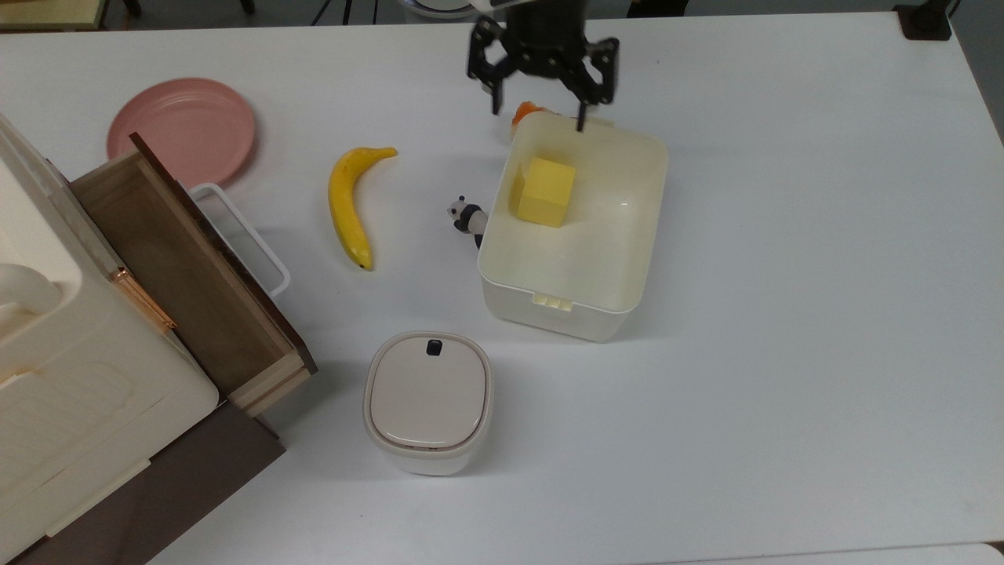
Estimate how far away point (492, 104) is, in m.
0.738
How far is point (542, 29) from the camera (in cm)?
61.7
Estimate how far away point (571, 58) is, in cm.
66.2
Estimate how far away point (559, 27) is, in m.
0.616
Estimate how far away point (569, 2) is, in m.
0.600
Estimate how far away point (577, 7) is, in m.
0.611
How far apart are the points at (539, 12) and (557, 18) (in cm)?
1.6
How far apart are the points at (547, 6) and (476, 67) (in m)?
0.124
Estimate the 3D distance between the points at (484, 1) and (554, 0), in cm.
7.0
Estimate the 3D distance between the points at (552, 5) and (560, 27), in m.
0.025
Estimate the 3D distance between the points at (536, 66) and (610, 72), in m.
0.073
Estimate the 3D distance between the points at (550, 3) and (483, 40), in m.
0.099
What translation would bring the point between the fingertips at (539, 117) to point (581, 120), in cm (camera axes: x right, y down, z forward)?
4.2, 1.0, -2.7
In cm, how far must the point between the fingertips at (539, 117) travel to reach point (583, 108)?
5.9
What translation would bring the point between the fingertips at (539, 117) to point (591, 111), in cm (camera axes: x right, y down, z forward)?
5.1, 0.2, -3.5
